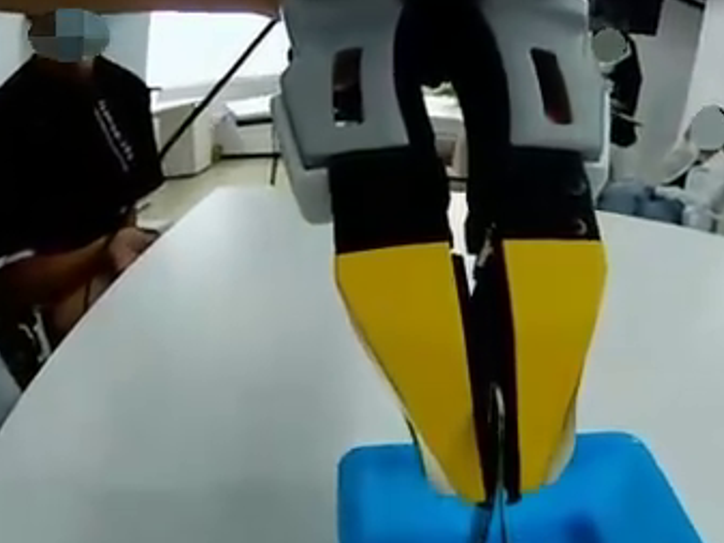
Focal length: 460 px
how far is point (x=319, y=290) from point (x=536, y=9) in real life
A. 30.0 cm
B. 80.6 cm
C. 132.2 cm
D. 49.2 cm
A. 30.0 cm
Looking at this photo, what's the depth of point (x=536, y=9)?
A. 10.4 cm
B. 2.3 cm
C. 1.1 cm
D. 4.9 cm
A. 10.4 cm
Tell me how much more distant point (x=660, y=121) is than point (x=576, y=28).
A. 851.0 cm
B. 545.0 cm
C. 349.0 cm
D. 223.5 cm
C. 349.0 cm
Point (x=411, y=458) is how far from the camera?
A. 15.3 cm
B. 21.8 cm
A. 15.3 cm
